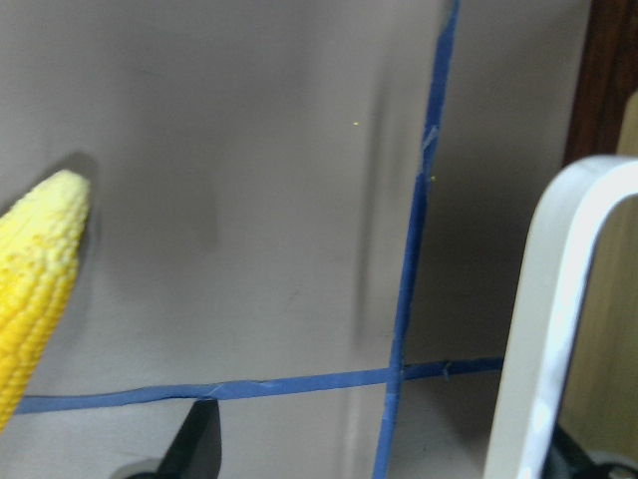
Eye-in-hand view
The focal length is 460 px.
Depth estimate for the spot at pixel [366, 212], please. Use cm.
25.5cm.
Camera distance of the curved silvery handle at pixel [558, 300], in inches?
5.5in.
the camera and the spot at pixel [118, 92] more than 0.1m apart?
Yes.
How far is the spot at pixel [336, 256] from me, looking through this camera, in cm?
25.6cm.
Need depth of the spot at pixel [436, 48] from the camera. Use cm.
24.6cm.
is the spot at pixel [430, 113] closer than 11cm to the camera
No.
